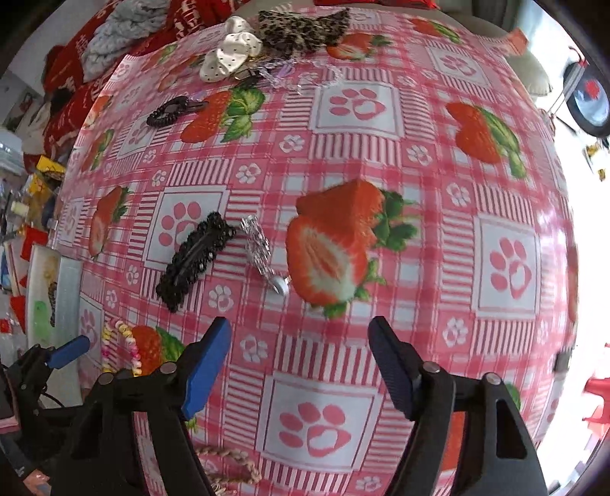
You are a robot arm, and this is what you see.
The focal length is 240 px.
[request] Report the depth value at the black beaded clip. Use cm. Roughly is fine. Write skip for anything that's not in the picture.
[reply] 15cm
[request] Report the depth value at the point at (339, 358). Use cm. Roughly is fine.
[reply] 13cm
